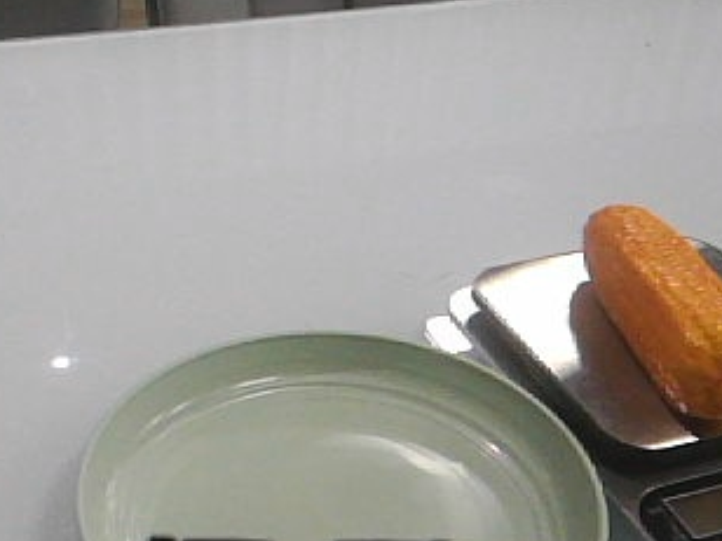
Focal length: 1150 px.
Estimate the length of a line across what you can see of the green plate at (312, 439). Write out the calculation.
Real size ≈ 19.5 cm
Opposite edges: (84, 473), (601, 494)
Size in the image = √((601 − 84)² + (494 − 473)²) = 517 px
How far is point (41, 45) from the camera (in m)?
0.874
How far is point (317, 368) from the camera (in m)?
0.513
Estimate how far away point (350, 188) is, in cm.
69.7
